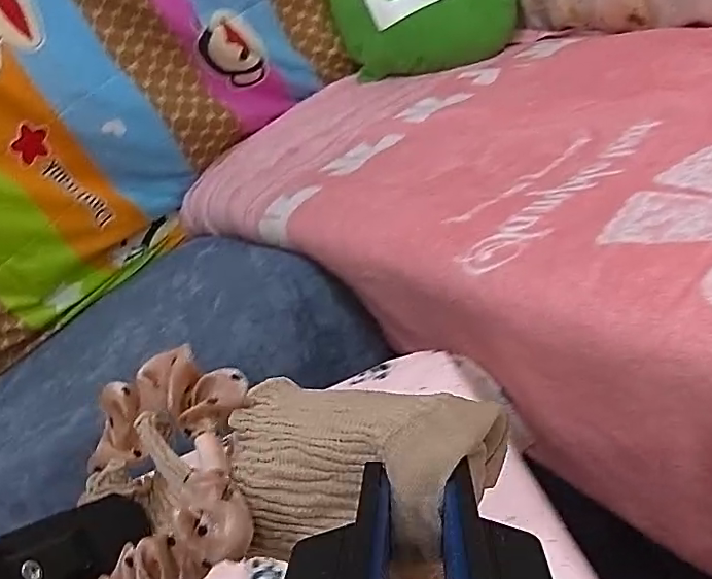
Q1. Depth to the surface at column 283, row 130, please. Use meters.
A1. about 1.096 m

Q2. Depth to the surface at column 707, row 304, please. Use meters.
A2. about 0.358 m

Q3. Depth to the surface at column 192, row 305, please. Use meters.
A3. about 0.837 m

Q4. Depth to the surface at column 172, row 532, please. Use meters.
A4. about 0.145 m

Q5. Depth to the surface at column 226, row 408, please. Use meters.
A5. about 0.150 m

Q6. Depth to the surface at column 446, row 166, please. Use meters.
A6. about 0.721 m

